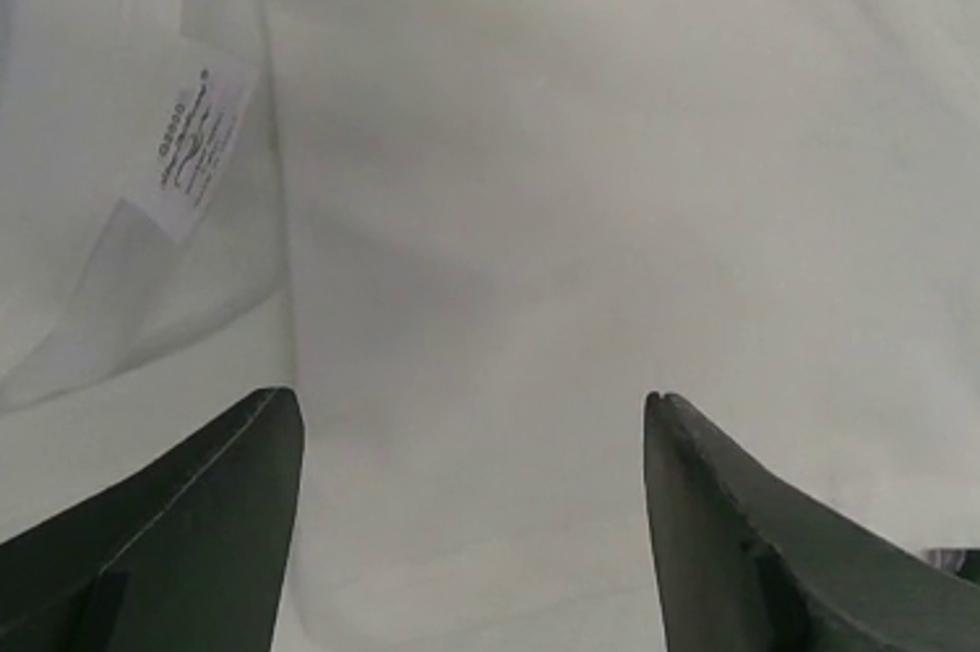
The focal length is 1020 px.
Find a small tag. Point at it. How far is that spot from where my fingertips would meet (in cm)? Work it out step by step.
Where the fingertips would meet: at (468, 411), depth ≈ 14.8 cm
Small tag: at (175, 189), depth ≈ 18.7 cm
Forward = object depth − fingertip depth = 18.7 − 14.8 = 3.9 cm
Right of the fingertips ≈ -5.6 cm
Down from the fingertips ≈ -3.4 cm
Straight-line distance = √(forward² + right² + down²) = √(3.9² + (-5.6)² + (-3.4)²) = 7.6 cm
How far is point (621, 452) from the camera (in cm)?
22.8
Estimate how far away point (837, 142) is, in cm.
21.9
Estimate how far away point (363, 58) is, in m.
0.189
